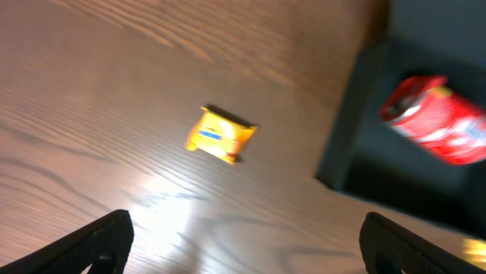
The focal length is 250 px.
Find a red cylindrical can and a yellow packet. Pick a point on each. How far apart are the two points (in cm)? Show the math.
Red cylindrical can: at (430, 115), depth ≈ 26.9 cm
Yellow packet: at (220, 136), depth ≈ 32.0 cm
Gap across the image ≈ 23.7 cm
Depth gap = 32.0 - 26.9 = 5.1 cm
Distance = √(gap across the image² + depth gap²) = √(23.7² + 5.1²) = 24.2 cm
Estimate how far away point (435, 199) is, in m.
0.339
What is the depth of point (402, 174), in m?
0.340
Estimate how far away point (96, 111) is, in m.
0.349
